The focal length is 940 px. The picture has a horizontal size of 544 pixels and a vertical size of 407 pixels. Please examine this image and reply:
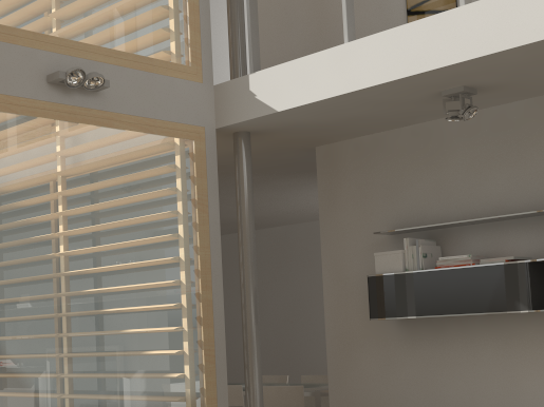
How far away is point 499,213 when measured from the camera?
20.1 feet

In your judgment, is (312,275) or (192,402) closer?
(192,402)

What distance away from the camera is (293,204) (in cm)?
1044

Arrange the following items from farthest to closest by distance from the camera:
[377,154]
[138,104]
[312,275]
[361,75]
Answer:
[312,275] → [377,154] → [138,104] → [361,75]

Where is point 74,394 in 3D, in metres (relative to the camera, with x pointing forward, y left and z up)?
(5.29, 1.14, -1.10)

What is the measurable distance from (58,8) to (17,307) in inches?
70.7

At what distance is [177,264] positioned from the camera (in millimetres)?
6000

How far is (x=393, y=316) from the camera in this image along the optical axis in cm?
627

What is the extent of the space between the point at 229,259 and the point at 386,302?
7.05 m

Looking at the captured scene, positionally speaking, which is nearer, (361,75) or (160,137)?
(361,75)

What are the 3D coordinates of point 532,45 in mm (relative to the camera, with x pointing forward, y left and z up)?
(4898, -1327, 800)

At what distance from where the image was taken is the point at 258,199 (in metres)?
9.95

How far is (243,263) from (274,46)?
2.06 metres

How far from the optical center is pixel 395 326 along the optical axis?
6.62 metres

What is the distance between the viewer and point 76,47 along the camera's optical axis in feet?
18.5

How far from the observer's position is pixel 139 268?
5768 millimetres

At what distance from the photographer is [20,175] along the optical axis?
5232 mm

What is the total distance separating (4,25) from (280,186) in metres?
4.20

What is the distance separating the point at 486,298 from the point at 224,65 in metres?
5.77

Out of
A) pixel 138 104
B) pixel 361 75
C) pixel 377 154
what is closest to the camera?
pixel 361 75

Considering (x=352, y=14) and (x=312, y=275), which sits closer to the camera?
(x=352, y=14)

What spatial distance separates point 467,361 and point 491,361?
18 centimetres

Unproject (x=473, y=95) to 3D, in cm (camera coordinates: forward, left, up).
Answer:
(588, -124, 66)
